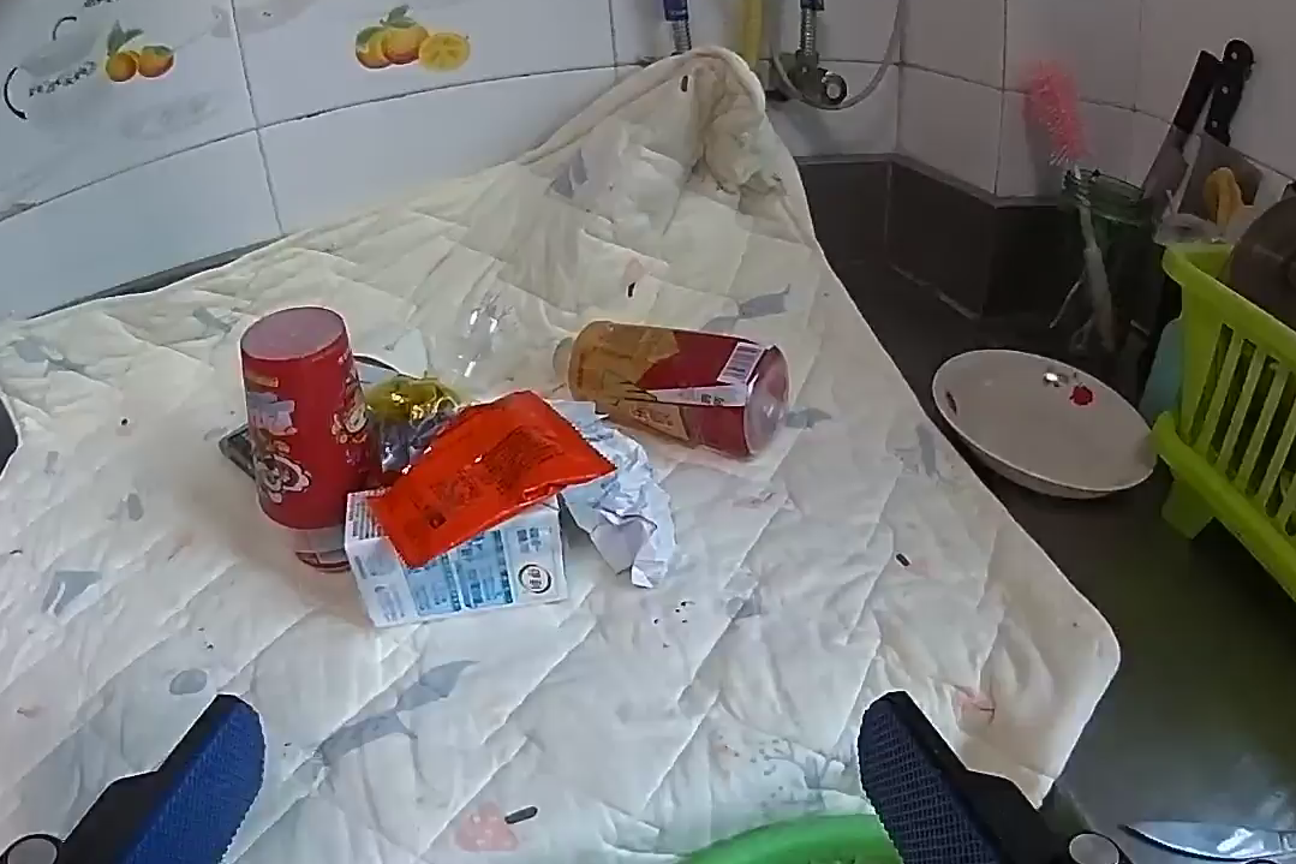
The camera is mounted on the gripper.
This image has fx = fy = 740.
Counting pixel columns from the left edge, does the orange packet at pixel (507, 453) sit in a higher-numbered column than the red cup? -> yes
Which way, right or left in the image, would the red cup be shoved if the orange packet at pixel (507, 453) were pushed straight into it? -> left
